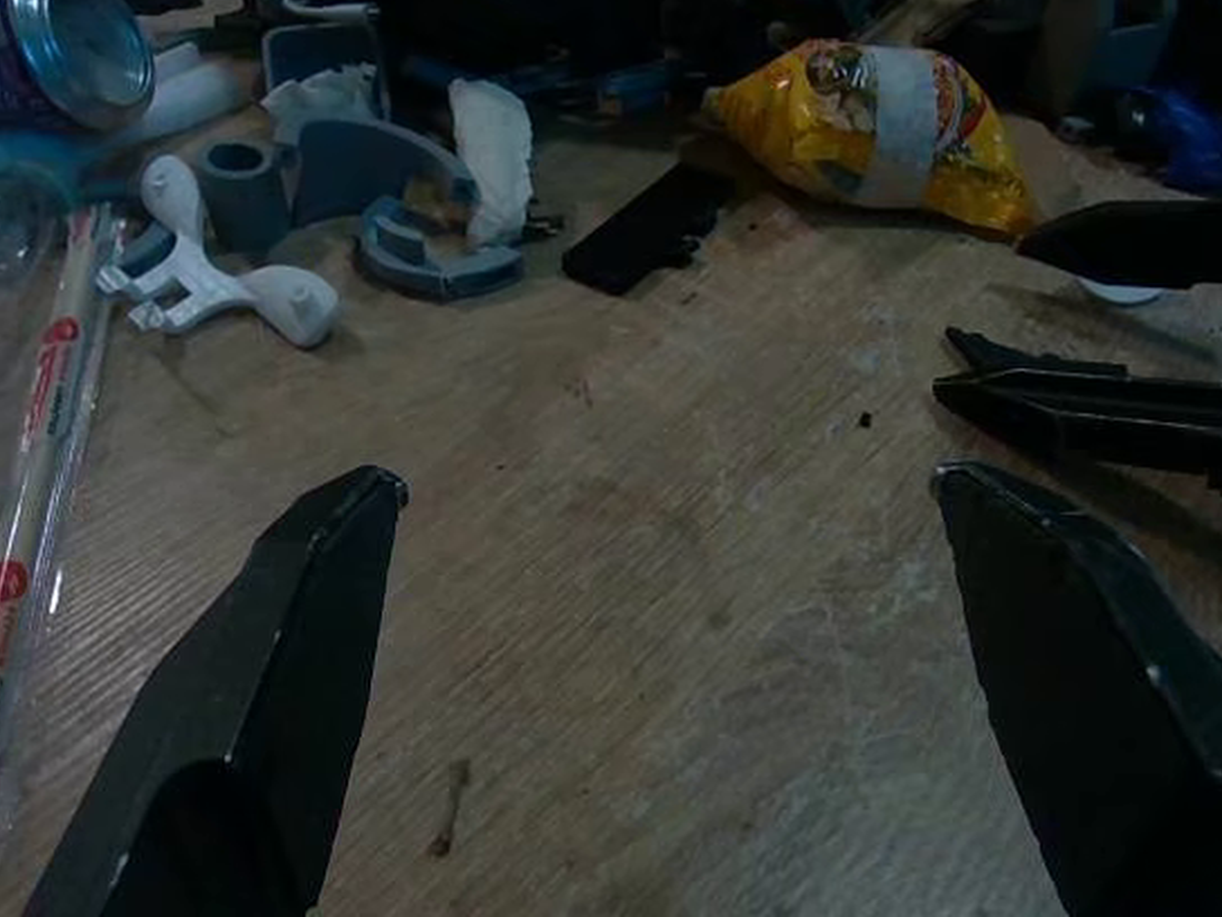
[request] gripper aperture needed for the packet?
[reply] roughly 0.060 m
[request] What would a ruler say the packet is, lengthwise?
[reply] roughly 0.119 m
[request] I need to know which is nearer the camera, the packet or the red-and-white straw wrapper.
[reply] the red-and-white straw wrapper
